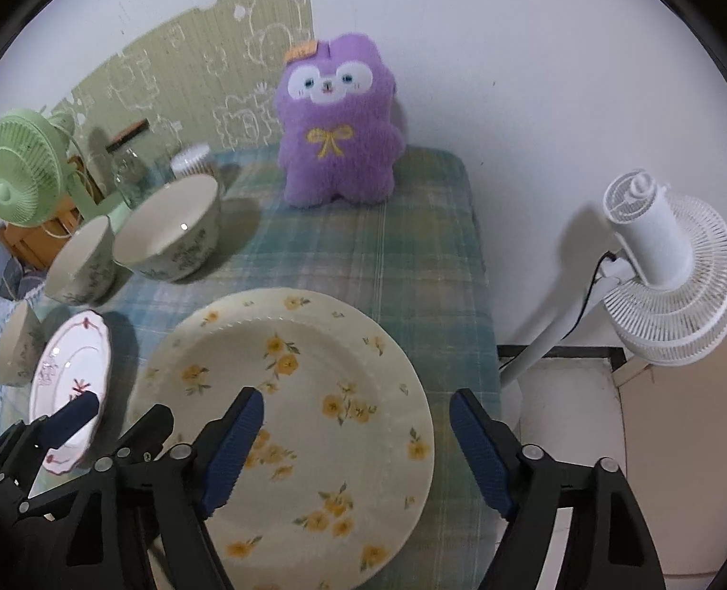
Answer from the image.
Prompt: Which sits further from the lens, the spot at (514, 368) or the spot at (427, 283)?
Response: The spot at (514, 368) is further away.

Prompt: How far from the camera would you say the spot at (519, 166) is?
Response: Roughly 37.8 centimeters from the viewpoint.

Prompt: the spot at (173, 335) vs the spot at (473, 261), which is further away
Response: Looks like the spot at (473, 261).

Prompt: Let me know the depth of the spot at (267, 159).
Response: 38.3 centimeters from the camera.

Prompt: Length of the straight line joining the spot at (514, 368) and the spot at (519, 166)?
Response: It's about 44.8 centimeters.

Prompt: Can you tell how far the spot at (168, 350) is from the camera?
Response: Close to 17.5 centimeters.

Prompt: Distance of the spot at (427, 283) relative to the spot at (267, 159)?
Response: roughly 30.9 centimeters

